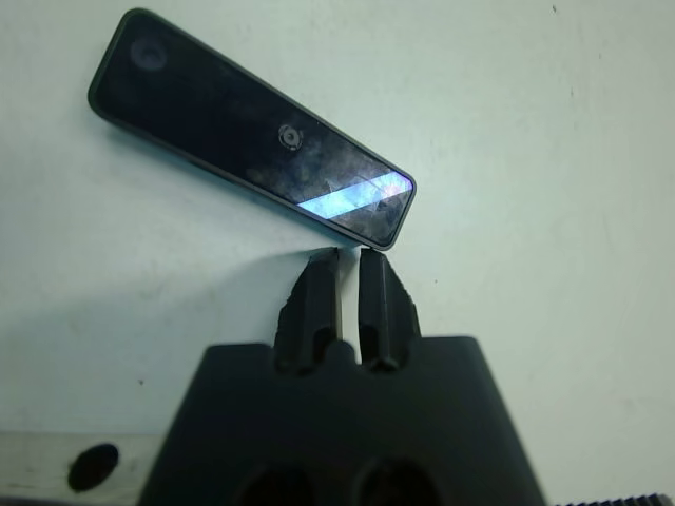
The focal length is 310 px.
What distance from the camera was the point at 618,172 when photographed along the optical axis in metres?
0.17

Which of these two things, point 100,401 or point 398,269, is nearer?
point 100,401

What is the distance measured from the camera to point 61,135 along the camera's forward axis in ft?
0.27

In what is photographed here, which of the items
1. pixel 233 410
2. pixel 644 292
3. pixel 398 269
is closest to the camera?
pixel 233 410

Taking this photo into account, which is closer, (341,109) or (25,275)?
(25,275)

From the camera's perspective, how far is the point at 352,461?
0.04 m

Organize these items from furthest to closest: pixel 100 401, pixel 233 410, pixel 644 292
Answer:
pixel 644 292, pixel 100 401, pixel 233 410

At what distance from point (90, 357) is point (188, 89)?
3.26 inches

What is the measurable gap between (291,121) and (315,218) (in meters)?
0.03

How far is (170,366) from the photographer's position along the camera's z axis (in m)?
0.10

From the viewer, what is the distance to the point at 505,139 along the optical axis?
0.14 m

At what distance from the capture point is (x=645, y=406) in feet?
0.78

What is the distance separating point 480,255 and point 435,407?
110 mm

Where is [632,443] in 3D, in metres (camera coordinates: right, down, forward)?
(0.225, 0.137, 0.241)

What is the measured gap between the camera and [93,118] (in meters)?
0.08

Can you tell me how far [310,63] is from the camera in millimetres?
103

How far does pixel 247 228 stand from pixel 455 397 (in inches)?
3.21

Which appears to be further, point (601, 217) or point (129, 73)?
point (601, 217)

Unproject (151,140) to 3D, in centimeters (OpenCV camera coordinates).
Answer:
(-5.1, -3.3, 8.0)

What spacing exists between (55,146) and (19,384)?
0.226ft

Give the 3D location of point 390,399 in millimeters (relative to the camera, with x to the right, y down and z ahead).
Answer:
(7, 21, 52)

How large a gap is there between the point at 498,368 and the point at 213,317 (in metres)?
0.14

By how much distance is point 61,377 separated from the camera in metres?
0.09
